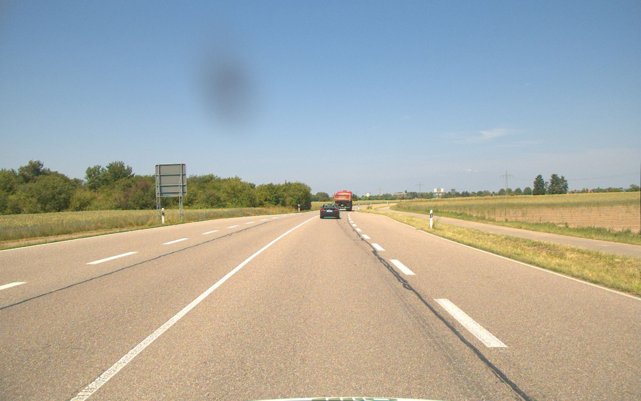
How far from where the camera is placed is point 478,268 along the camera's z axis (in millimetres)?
13093

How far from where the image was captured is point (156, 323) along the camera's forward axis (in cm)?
677

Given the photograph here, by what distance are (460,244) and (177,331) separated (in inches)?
648

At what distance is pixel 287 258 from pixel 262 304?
6.57 m

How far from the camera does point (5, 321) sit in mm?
6867

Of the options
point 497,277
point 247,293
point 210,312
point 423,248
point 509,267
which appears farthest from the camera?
point 423,248

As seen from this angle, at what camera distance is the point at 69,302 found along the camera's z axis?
8.12m

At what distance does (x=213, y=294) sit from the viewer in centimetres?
886

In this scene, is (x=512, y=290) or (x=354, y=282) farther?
(x=354, y=282)

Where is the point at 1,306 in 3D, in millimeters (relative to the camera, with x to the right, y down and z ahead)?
(-4684, 1501, 7781)

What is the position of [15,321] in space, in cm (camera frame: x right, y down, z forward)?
(-392, 149, 681)

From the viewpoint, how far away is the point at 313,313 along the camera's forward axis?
289 inches

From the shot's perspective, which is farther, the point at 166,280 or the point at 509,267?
the point at 509,267

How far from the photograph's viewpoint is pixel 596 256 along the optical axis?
52.0ft

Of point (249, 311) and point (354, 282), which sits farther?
point (354, 282)

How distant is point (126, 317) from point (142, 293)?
73.7 inches

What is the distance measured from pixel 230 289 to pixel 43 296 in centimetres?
293

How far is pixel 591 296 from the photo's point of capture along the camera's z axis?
9.22 meters

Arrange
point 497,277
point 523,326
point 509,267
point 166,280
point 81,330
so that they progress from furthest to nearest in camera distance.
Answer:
point 509,267 > point 497,277 > point 166,280 > point 523,326 > point 81,330

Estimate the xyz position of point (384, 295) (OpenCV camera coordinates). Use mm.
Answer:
(969, 1554, 8934)

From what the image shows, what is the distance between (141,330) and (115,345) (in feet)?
2.05

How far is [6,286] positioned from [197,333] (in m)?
5.62

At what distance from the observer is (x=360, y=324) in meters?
6.76
